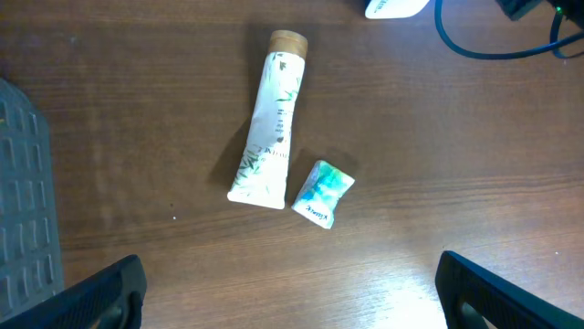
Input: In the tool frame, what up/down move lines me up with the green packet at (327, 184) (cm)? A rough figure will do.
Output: The up/down move of the end effector in its own frame that lines it up with the green packet at (327, 184) is 11 cm down.
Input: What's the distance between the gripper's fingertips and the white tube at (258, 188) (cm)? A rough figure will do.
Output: About 26 cm from the white tube at (258, 188).
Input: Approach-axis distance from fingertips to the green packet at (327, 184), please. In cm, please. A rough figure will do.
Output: 25 cm more.
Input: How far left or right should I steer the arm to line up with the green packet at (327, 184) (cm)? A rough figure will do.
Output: About 4 cm to the right.
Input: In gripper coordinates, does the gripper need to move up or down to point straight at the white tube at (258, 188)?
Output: In the gripper's frame, pointing straight at the white tube at (258, 188) requires the gripper to move down.
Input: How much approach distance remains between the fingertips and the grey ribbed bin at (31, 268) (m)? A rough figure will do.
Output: 0.12 m in the pointing direction.
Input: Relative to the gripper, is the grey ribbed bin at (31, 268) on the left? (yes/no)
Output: Yes.
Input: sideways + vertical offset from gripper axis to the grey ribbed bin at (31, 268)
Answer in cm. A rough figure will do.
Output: You'd move 23 cm to the left and 12 cm down.
